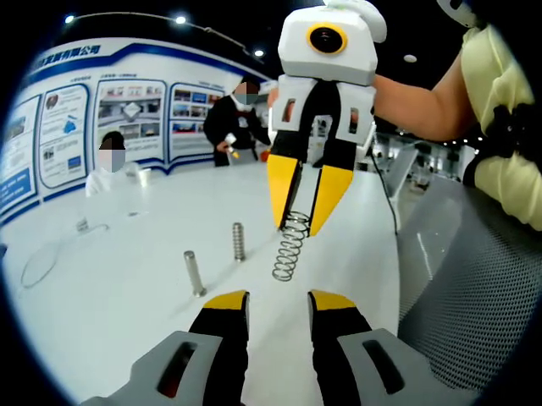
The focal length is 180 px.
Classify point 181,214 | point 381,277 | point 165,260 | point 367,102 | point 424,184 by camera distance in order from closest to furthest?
point 367,102 < point 381,277 < point 165,260 < point 181,214 < point 424,184

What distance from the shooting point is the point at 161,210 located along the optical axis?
43.2 centimetres

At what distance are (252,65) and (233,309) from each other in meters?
3.823

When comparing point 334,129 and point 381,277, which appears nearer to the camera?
point 334,129

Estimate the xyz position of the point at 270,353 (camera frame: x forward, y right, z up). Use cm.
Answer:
(12.0, -0.4, -12.9)

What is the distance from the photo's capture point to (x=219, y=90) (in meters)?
2.319

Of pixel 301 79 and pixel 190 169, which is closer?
pixel 301 79

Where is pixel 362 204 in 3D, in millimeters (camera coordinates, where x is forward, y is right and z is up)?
(536, 283, 11)

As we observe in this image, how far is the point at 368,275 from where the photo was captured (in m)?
0.221

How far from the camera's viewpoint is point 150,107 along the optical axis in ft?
4.990

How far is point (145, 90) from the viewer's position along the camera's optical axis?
4.470ft

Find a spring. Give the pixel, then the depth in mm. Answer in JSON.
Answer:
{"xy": [239, 241], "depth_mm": 244}

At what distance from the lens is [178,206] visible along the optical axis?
1.517 ft

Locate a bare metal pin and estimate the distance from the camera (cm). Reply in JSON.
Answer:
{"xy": [194, 271], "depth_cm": 16.8}

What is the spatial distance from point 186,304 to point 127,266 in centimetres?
13.9

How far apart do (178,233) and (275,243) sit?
0.194 m

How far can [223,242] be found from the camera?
0.301m

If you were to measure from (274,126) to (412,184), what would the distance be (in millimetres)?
5631

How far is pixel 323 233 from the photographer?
34.3 cm
